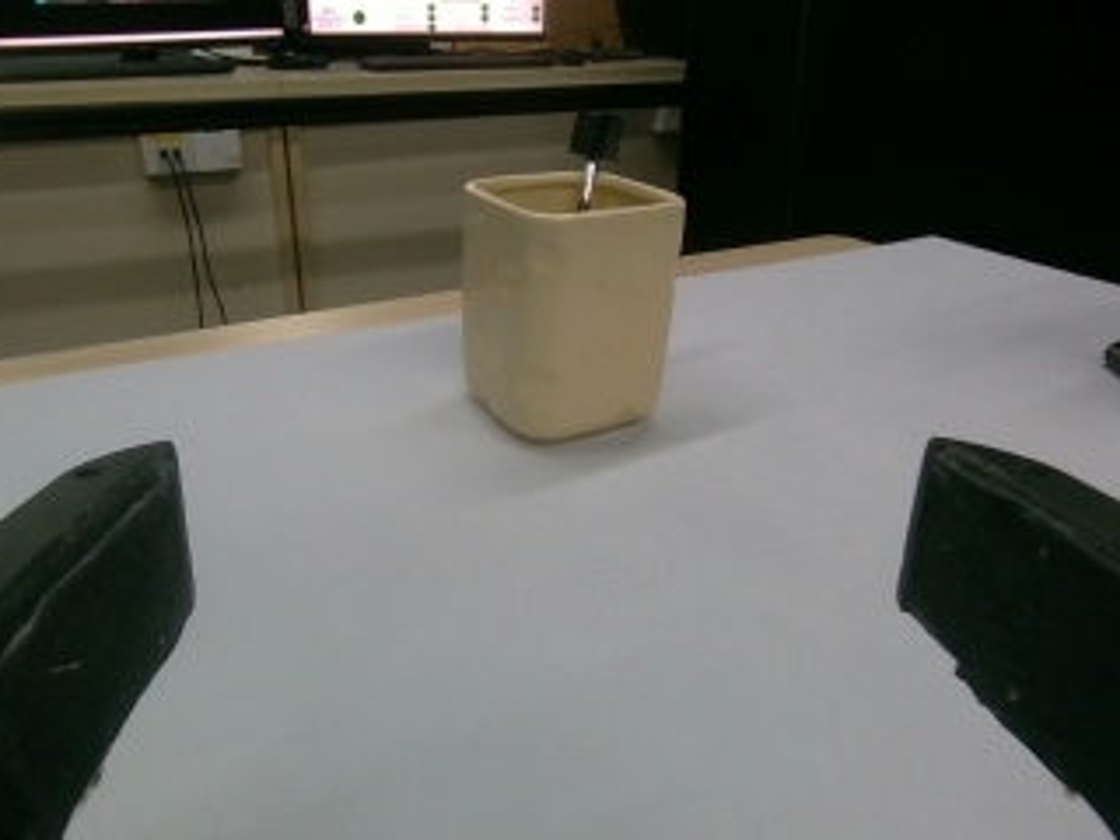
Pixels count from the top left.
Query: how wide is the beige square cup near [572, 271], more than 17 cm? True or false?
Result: false
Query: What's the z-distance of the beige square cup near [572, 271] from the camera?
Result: That's 31.2 cm.
